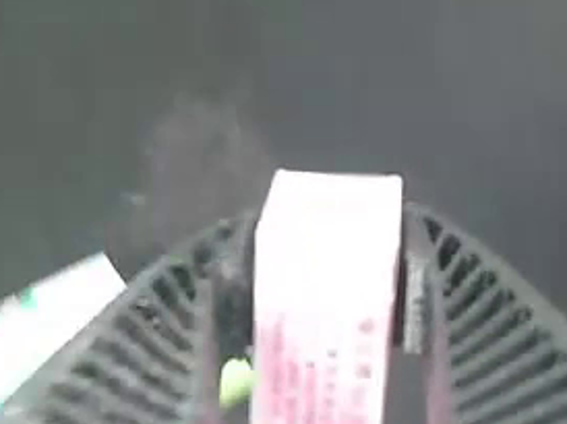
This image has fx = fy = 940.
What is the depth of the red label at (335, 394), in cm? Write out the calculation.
Physical size ~ 1.7 cm
Edges: (254, 391), (386, 397)
Size in the image = sqrt((386 - 254)**2 + (397 - 391)**2) = 132 px
Depth = focal length * physical size / size in the image = 940 * 1.7 / 132 = 12.1 cm
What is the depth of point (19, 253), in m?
0.271
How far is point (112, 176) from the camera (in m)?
0.285
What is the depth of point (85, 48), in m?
0.294
